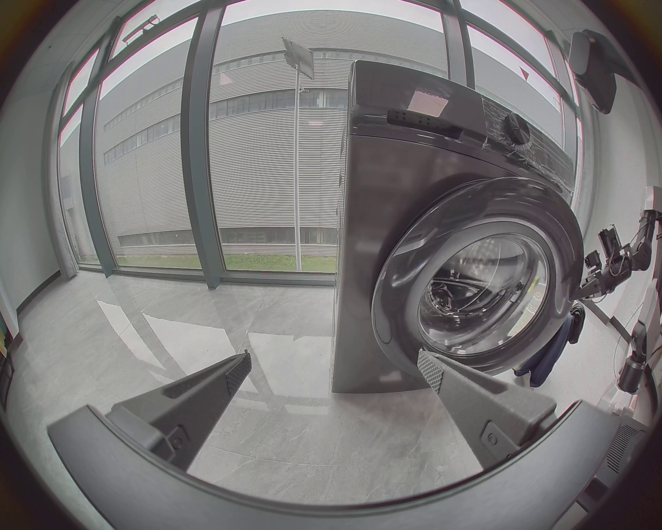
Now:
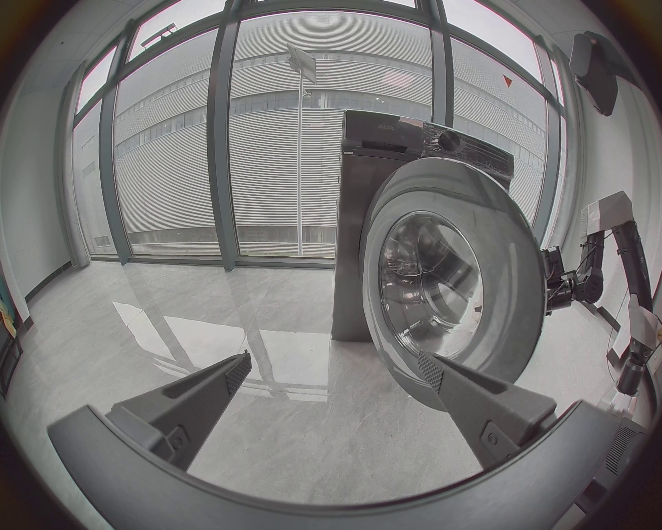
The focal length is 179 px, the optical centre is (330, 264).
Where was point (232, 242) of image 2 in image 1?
[215, 256]
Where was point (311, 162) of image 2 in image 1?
[306, 159]
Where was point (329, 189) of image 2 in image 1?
[330, 193]
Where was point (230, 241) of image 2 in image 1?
[213, 254]
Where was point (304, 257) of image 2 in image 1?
[299, 272]
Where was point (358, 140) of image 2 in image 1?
[380, 110]
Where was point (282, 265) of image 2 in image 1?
[274, 282]
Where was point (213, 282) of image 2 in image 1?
[195, 303]
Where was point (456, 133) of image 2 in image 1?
[522, 120]
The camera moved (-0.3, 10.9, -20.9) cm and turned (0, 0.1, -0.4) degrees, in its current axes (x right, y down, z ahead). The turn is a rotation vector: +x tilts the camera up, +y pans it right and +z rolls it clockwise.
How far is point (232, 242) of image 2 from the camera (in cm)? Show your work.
Same point in image 1: (215, 256)
Lens distortion: too large to triangulate
Depth by eye ≈ 127.8 cm
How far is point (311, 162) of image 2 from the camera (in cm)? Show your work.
Same point in image 1: (306, 159)
Lens distortion: too large to triangulate
Depth by eye ≈ 109.0 cm
